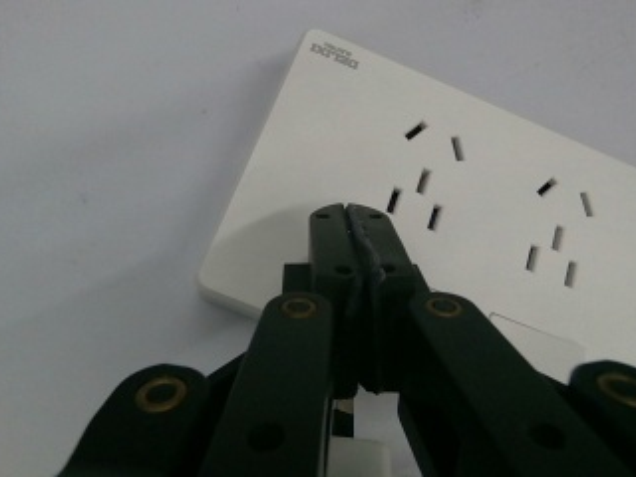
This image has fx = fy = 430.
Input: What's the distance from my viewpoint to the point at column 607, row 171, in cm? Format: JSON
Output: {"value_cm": 13.5}
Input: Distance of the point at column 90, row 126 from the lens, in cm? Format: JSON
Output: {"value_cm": 13.8}
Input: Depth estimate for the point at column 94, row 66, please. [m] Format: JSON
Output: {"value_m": 0.142}
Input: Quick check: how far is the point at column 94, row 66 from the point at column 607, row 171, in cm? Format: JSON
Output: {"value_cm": 16.9}
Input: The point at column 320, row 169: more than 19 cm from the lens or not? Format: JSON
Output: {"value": false}
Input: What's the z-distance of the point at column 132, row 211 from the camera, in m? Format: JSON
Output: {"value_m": 0.135}
